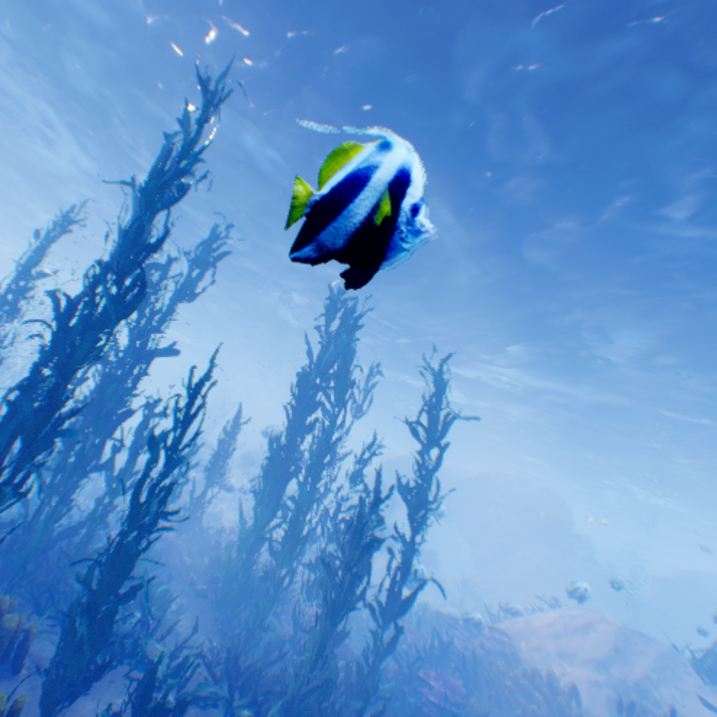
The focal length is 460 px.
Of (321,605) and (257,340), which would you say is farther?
(257,340)

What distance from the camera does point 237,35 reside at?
10478 millimetres

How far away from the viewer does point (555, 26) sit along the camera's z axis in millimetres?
8375

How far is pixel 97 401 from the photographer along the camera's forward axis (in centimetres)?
852

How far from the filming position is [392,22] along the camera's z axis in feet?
29.9

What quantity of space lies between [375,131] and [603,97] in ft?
33.5

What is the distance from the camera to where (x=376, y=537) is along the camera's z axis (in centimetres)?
750

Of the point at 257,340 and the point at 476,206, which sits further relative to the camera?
the point at 257,340

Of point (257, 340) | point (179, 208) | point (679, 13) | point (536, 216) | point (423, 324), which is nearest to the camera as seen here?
point (679, 13)

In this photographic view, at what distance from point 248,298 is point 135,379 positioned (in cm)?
1986

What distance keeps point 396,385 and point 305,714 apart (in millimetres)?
29048

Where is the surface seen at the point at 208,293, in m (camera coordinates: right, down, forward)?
(-10.24, -4.43, 30.44)

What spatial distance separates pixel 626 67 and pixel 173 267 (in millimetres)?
25279

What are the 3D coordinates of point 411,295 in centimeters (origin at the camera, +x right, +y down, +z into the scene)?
(222, -281, 2041)

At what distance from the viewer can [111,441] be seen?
39.7 m

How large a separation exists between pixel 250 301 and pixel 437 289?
45.9 ft

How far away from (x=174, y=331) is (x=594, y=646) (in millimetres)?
43066

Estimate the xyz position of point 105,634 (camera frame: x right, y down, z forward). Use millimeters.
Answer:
(-3091, 3339, 5554)

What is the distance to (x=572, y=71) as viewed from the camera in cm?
906

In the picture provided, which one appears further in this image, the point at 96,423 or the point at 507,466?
the point at 507,466

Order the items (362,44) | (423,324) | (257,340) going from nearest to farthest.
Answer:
(362,44), (423,324), (257,340)

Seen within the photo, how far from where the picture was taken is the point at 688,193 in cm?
1096

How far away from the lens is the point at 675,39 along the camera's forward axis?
8054 millimetres
